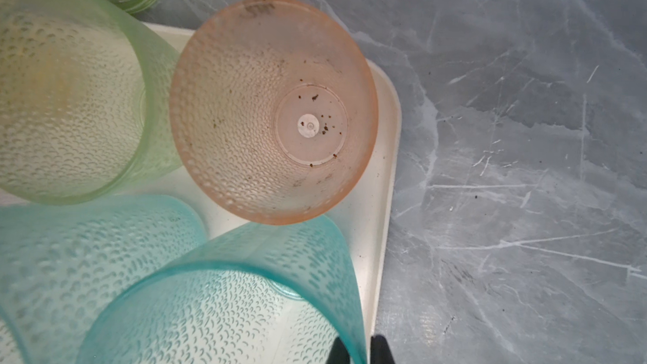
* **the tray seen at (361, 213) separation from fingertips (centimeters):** 10
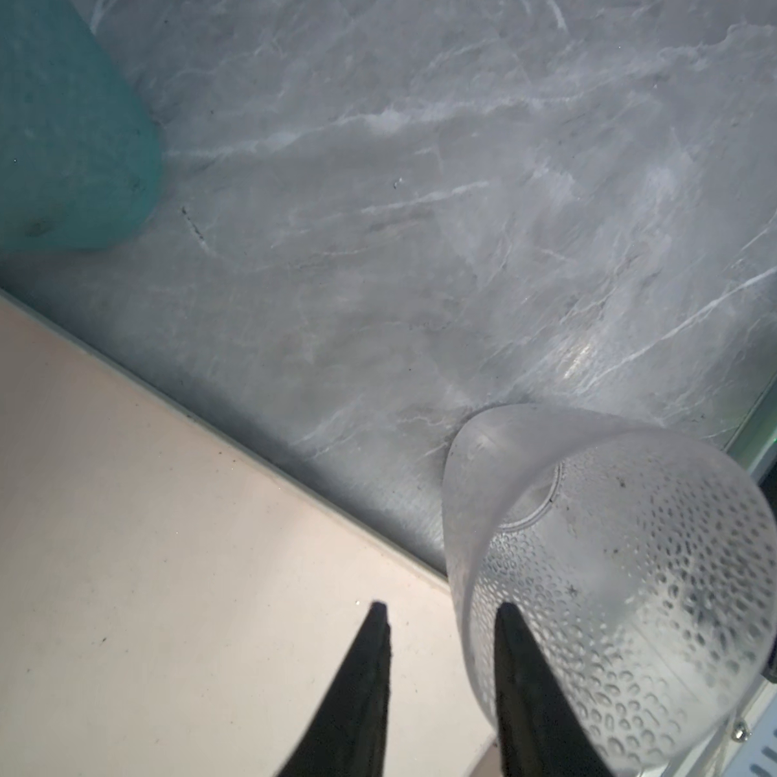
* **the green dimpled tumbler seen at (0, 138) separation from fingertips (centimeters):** 13
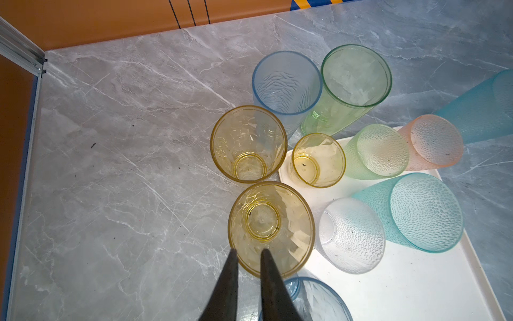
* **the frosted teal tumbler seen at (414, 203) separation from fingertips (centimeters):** 21
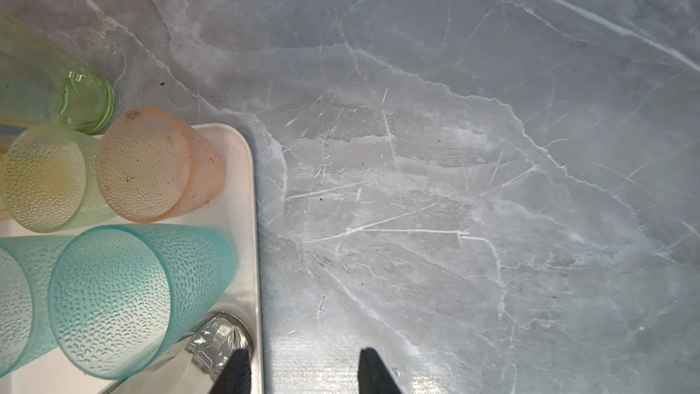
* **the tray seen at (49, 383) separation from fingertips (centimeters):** 36
